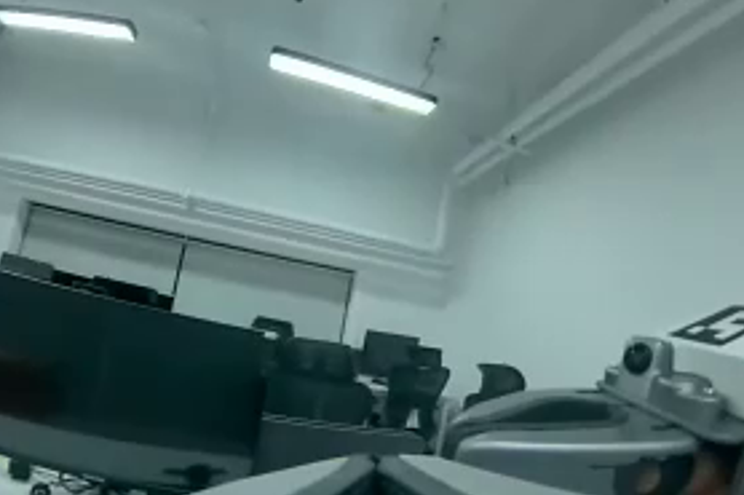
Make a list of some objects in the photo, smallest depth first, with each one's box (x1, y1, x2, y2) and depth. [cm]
1. black computer monitor: [254, 415, 426, 474]; 88.1 cm
2. black office chair: [265, 372, 375, 425]; 173.2 cm
3. black office chair: [278, 337, 356, 383]; 181.8 cm
4. black office chair: [463, 364, 527, 409]; 198.7 cm
5. black office chair: [383, 364, 450, 441]; 322.8 cm
6. black computer monitor: [361, 329, 420, 380]; 372.3 cm

